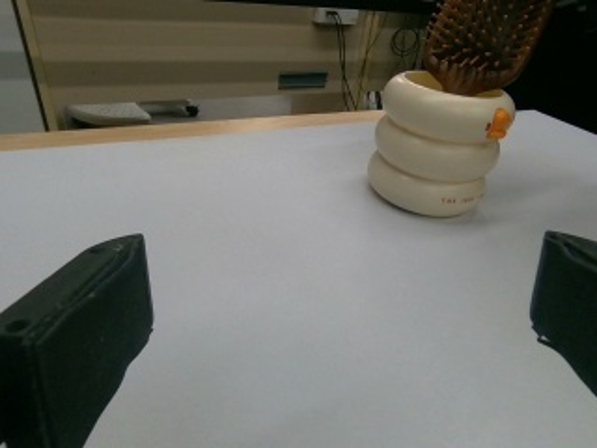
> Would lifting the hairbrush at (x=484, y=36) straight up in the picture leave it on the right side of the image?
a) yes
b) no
a)
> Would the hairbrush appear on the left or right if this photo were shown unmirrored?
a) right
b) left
a)
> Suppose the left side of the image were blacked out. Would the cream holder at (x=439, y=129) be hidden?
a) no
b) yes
a)
